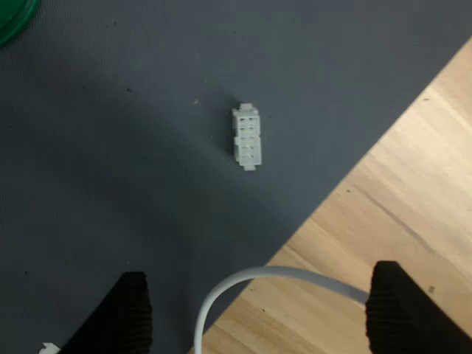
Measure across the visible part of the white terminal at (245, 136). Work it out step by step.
Actual span ≈ 1.3 cm
Edge pixels: (234, 137), (260, 136)
Span in pixels = √((260 − 234)² + (137 − 136)²) = 26 px
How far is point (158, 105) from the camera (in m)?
0.22
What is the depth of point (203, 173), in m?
0.23
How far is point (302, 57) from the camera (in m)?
0.22
